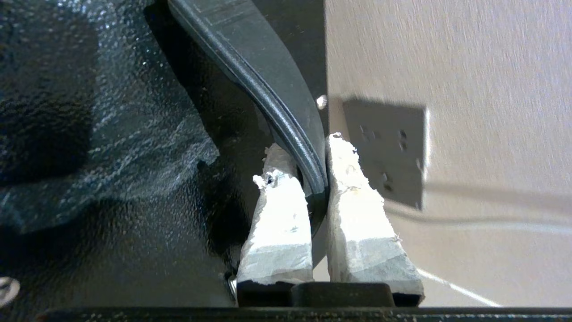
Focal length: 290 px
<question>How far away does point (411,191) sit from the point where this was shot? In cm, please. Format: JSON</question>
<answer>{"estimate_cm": 37.7}</answer>
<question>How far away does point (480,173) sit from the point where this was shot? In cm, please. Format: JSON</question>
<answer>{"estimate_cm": 30.4}</answer>
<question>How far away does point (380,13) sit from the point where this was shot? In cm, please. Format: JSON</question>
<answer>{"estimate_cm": 23.5}</answer>
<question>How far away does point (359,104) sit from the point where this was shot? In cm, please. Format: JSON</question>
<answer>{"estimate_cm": 31.4}</answer>
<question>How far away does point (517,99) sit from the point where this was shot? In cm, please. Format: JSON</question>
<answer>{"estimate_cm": 23.2}</answer>
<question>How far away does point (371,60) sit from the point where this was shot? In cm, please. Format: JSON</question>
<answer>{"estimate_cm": 27.0}</answer>
